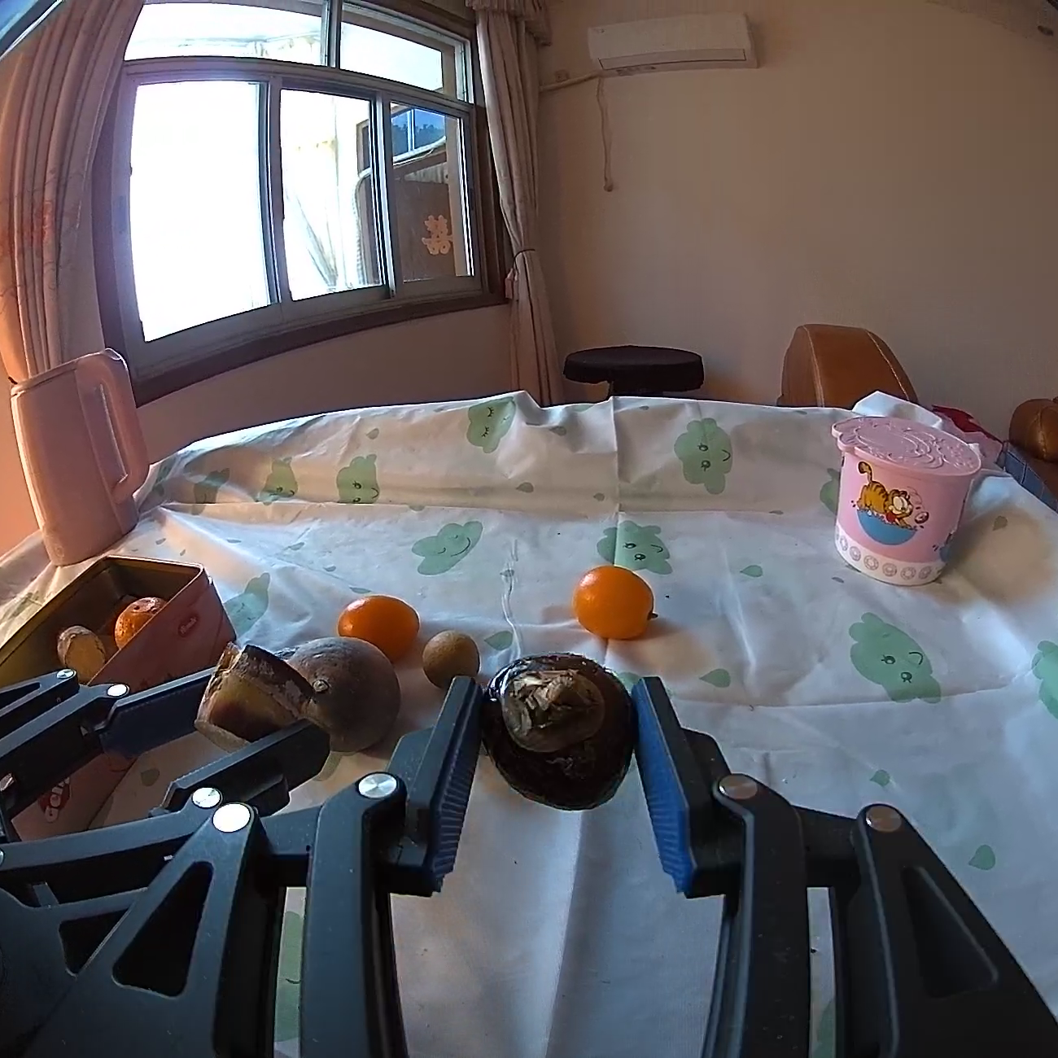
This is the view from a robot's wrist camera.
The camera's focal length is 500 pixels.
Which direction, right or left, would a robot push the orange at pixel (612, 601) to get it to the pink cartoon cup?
right
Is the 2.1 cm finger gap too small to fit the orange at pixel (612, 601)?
yep
